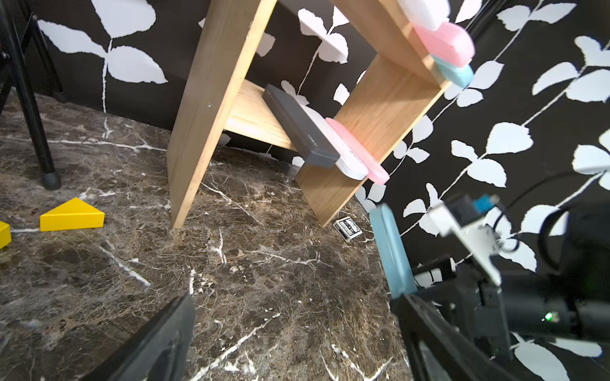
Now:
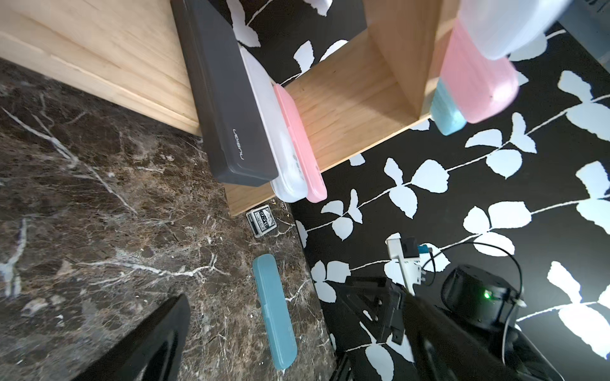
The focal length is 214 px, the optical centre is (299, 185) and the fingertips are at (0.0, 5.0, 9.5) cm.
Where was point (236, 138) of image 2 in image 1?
[310, 138]
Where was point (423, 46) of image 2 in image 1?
[405, 44]
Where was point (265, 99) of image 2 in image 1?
[321, 125]
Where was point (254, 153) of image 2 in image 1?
[322, 144]
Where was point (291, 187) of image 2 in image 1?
[353, 167]
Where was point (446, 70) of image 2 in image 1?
[430, 48]
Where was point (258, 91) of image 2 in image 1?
[316, 122]
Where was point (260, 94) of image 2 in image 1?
[317, 122]
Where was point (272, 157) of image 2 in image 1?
[334, 147]
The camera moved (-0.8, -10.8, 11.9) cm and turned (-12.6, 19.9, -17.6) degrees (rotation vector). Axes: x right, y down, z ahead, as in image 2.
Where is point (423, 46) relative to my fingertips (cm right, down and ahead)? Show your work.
Match in image 1: (405, 44)
Lens distortion: small, but non-square pixels can throw off triangulation
Depth ~ 21.5 cm
Right of the camera ~ 12.4 cm
Down from the camera ~ -13.0 cm
From the fingertips = (right, down, depth) - fingertips = (12.4, -13.0, 21.5) - (0.0, 5.0, 9.5) = (12.4, -18.0, 12.0) cm
Between the fingers? no
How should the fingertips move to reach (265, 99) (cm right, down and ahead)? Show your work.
Match in image 1: (321, 125)
Lens distortion: small
With the camera's turn undone = (321, 125) rotated by (12.6, -19.9, 17.6) degrees = (272, 68)
Shift in y = 68 - 99 = -31 px
Pixels from centre = 68 - 185 = -117 px
Depth = (focal length * move down - pixels from centre * move ahead) / shift = (214 * (-10.8) - (-117) * 11.9) / (-31) = (-2311.2 - (-1392.3)) / (-31) = -918.9 / (-31) = 29.6 cm
Right of the camera ~ -4.8 cm
Down from the camera ~ -11.1 cm
From the fingertips = (right, down, depth) - fingertips = (-4.8, -11.1, 29.6) - (0.0, 5.0, 9.5) = (-4.8, -16.1, 20.1) cm
Between the fingers? no
